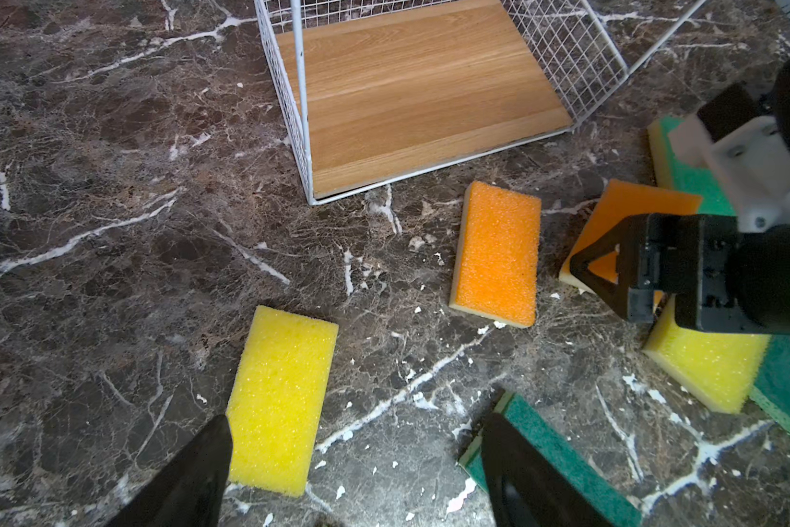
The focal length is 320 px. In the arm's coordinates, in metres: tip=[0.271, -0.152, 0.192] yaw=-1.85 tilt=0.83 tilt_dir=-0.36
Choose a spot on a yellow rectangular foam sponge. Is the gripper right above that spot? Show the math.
Yellow rectangular foam sponge: pixel (281, 379)
Spot straight below the gripper: (331, 396)
Gap right in the picture ≈ -0.039 m
Gap up in the picture ≈ 0.013 m
Picture right, in the arm's axes = (cos(yaw), sin(yaw)) = (cos(-1.85), sin(-1.85)) = (-0.276, -0.961)
Picture up, in the arm's axes = (-sin(yaw), cos(yaw)) = (0.961, -0.276)
Move = gap right × picture right + gap up × picture up = -0.039 × (-0.276, -0.961) + 0.013 × (0.961, -0.276) = (0.023, 0.034) m
New position = tip + move = (0.271, -0.152) + (0.023, 0.034) = (0.294, -0.118) m
Distance to move = √(0.023² + 0.034²) = 0.041 m
Lined up (within 0.02 m)? 0.041 ≥ 0.02, so no
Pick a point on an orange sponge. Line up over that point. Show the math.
Orange sponge: pixel (627, 199)
Spot straight below the gripper: (331, 396)
Gap right in the picture ≈ 0.256 m
Gap up in the picture ≈ 0.148 m
Picture right, in the arm's axes = (cos(yaw), sin(yaw)) = (cos(-1.85), sin(-1.85)) = (-0.276, -0.961)
Picture up, in the arm's axes = (-sin(yaw), cos(yaw)) = (0.961, -0.276)
Move = gap right × picture right + gap up × picture up = 0.256 × (-0.276, -0.961) + 0.148 × (0.961, -0.276) = (0.072, -0.287) m
New position = tip + move = (0.271, -0.152) + (0.072, -0.287) = (0.343, -0.439) m
Distance to move = √(0.072² + (-0.287)²) = 0.296 m
Lined up before moving (within 0.02 m)? 0.296 ≥ 0.02, so no
